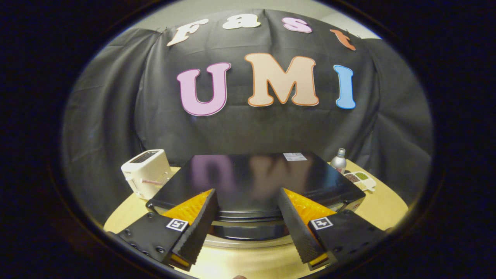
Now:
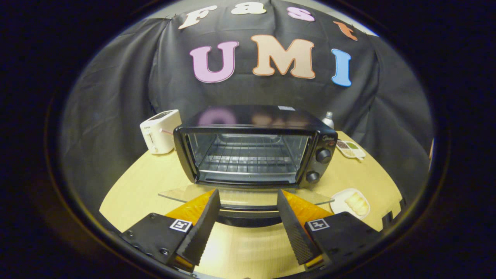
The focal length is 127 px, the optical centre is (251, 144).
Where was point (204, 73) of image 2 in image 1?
[193, 104]
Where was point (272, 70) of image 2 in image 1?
[270, 99]
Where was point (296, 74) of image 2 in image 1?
[298, 101]
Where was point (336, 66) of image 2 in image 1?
[340, 87]
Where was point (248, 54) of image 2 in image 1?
[242, 79]
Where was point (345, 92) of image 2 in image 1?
[350, 115]
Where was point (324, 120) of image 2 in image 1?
[335, 159]
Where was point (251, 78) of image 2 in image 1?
[246, 110]
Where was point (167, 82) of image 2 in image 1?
[153, 112]
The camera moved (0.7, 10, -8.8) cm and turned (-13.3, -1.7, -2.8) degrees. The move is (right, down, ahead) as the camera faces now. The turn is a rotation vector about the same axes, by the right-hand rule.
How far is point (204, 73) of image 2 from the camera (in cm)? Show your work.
Match in image 1: (193, 104)
Lens distortion: too large to triangulate
Estimated depth ≈ 60.0 cm
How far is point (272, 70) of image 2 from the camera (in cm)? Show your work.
Match in image 1: (270, 99)
Lens distortion: too large to triangulate
Estimated depth ≈ 56.7 cm
